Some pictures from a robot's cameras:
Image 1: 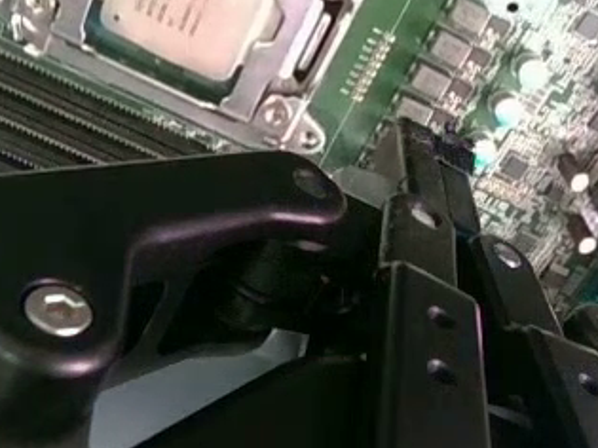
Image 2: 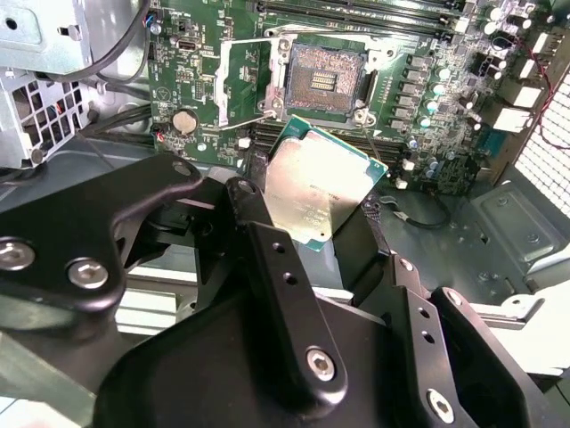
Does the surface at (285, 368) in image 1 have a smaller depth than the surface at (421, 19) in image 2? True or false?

true

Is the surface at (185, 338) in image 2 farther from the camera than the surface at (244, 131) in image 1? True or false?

false

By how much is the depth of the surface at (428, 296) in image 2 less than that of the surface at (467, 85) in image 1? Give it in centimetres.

9.2

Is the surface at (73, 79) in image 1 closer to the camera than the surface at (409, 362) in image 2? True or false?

false

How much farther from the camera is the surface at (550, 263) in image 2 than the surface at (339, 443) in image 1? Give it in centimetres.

14.0

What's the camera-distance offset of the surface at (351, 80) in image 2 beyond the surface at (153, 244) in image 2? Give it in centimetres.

18.1

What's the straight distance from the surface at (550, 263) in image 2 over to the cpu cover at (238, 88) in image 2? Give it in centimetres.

25.7

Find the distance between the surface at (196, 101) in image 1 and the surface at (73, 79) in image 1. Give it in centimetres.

3.7

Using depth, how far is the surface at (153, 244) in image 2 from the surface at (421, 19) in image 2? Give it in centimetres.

25.8

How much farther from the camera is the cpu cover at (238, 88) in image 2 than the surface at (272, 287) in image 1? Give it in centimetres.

18.5

